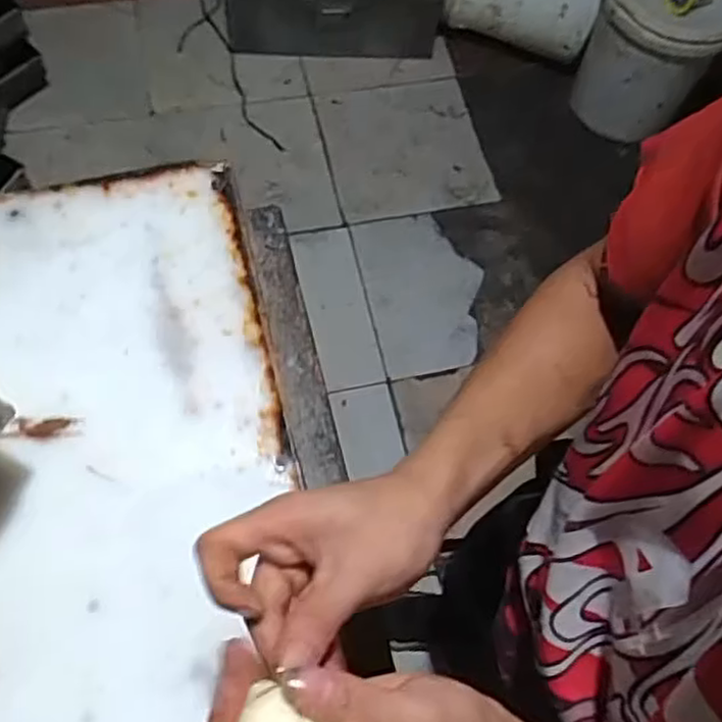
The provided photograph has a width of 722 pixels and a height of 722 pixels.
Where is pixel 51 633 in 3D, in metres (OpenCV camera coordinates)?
(-0.199, 0.176, 0.471)

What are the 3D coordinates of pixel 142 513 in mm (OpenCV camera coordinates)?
(-150, 104, 499)

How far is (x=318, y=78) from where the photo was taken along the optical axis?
1749 mm

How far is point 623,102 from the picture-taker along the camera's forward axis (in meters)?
1.624

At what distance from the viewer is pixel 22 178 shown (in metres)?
1.221

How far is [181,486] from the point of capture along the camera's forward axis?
0.506 m

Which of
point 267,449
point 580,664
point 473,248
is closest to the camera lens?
point 580,664

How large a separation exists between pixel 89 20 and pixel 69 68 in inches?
6.06

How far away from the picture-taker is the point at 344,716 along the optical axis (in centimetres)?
27.3

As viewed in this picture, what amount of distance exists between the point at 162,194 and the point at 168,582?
11.84 inches

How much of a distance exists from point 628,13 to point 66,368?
141.3cm

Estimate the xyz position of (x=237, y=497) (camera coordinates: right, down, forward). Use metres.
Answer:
(-0.086, 0.095, 0.505)

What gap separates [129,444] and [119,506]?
44 mm

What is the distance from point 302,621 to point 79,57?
1.692m

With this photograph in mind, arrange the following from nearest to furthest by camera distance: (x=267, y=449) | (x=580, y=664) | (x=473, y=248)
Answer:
(x=580, y=664)
(x=267, y=449)
(x=473, y=248)

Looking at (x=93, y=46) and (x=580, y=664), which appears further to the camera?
(x=93, y=46)

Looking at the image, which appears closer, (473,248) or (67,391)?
(67,391)

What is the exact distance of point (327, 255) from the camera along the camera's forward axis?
1.575 m

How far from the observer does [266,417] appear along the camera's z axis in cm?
52.7

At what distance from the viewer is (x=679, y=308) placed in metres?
0.341

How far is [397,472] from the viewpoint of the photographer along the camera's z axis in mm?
358

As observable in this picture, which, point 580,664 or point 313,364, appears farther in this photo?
point 313,364

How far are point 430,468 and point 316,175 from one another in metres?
1.410
